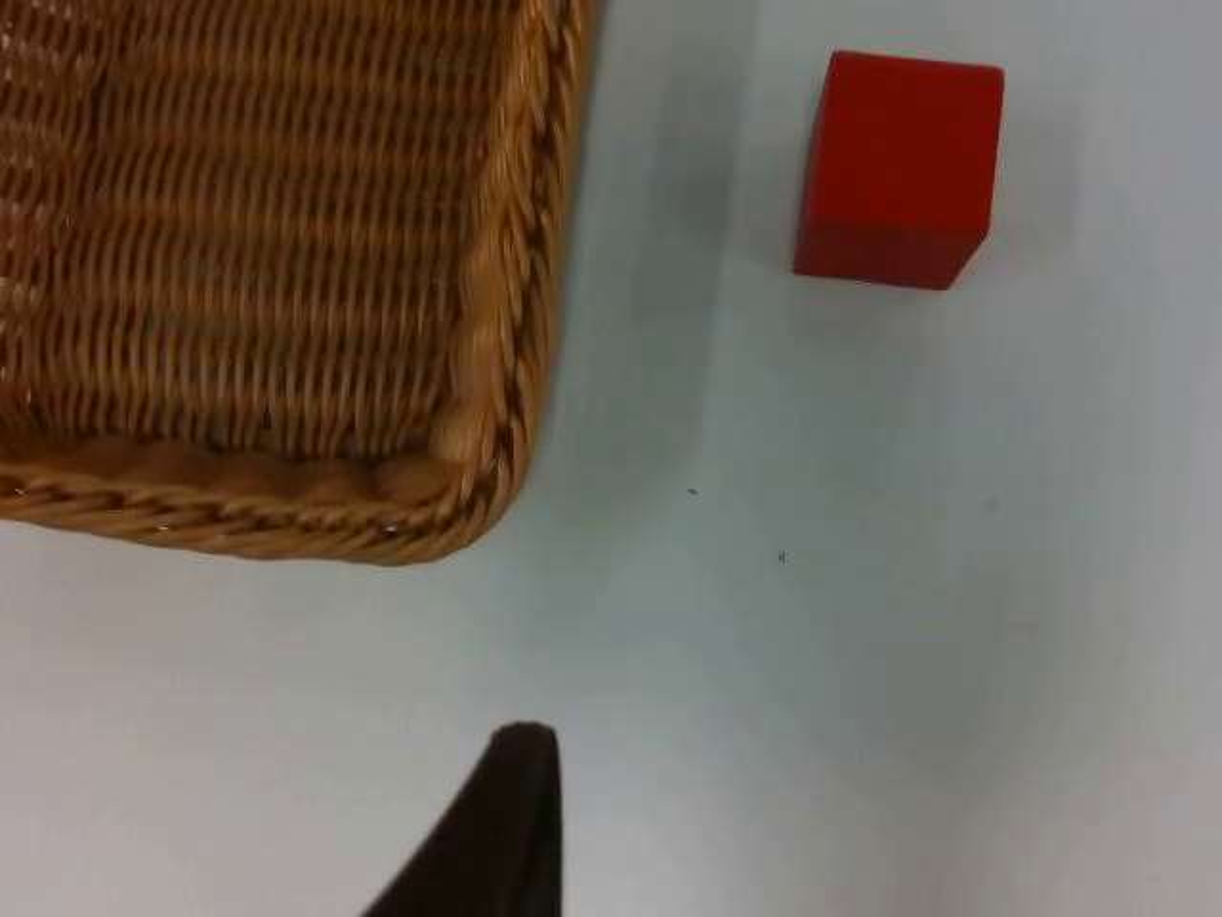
### How wide should I open the fingers to get around the red cube? Give it in mm.
51 millimeters

### Need depth of the basket from the camera. Give it in mm.
313 millimeters

